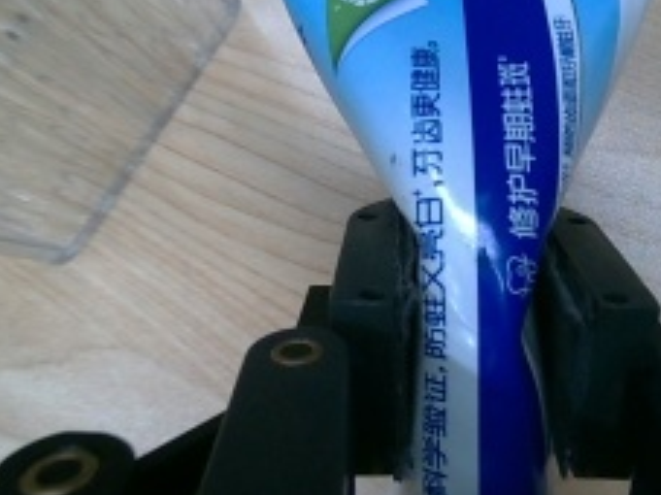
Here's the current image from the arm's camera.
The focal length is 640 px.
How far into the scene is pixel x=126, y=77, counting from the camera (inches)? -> Close to 5.4 in.
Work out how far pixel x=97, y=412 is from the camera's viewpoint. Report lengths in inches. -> Approximately 5.9 in.
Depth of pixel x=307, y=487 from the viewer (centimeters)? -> About 5.4 cm.
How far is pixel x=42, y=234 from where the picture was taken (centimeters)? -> It's roughly 14.3 cm from the lens.
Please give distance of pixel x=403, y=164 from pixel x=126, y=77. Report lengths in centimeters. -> It comes to 7.9 cm.
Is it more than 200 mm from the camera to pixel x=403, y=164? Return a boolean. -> false
